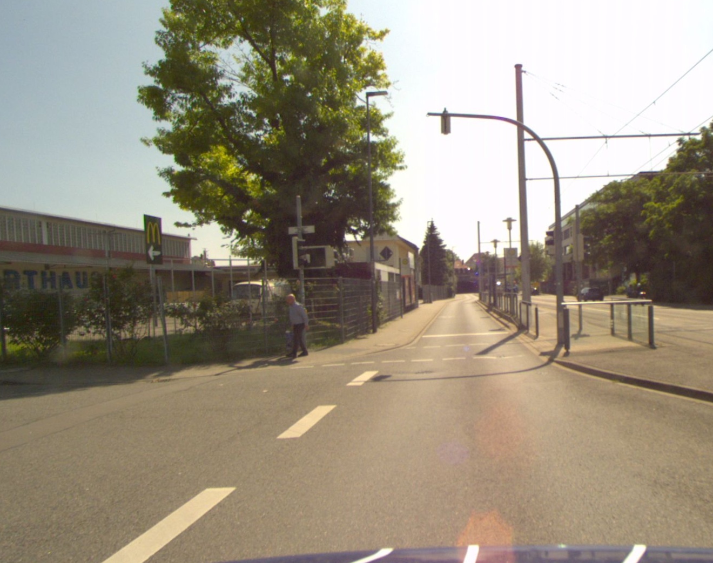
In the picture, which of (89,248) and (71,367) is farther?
(89,248)

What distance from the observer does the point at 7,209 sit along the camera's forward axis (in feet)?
132

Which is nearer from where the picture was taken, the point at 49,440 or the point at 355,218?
the point at 49,440

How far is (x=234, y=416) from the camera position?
7.73m

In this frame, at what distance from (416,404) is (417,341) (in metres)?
9.71

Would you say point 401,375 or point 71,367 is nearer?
point 401,375

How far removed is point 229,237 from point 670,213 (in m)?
28.0

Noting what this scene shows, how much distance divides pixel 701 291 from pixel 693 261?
7.27ft

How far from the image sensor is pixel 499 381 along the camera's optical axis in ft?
27.8

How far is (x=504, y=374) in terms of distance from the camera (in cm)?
932

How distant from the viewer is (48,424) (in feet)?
27.2

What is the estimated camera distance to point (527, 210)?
18.3 meters

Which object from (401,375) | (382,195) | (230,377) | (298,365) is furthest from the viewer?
(382,195)

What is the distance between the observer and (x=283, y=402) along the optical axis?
8.35 m

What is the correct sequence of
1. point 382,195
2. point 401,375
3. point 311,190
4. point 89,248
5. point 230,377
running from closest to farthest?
point 401,375 < point 230,377 < point 311,190 < point 382,195 < point 89,248

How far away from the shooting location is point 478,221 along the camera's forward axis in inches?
2400

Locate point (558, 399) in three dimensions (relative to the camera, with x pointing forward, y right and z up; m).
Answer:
(6.82, 3.05, -1.77)

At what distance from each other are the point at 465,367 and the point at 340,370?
2.92m

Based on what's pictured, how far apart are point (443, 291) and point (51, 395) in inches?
2502

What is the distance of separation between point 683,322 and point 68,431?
17826mm

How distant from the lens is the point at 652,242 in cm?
3629

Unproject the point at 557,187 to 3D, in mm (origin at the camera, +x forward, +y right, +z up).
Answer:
(12199, 5348, 2496)

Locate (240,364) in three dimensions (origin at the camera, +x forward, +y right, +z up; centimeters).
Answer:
(1354, -271, -213)
